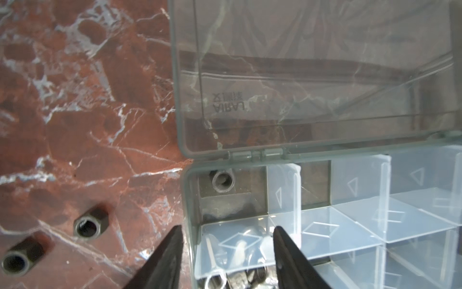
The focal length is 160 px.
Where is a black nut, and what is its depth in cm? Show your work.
Pixel: (92, 223)
Opposite edges: (83, 214), (99, 235)
Span in pixels = sqrt((99 - 83)^2 + (235 - 214)^2) = 26 px
True span ≈ 2.1 cm
Distance = focal length * true span / span in pixels = 160 * 2.1 / 26 = 12.9 cm
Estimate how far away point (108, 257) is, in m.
0.151
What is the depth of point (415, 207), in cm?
16.1
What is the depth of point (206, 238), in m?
0.138
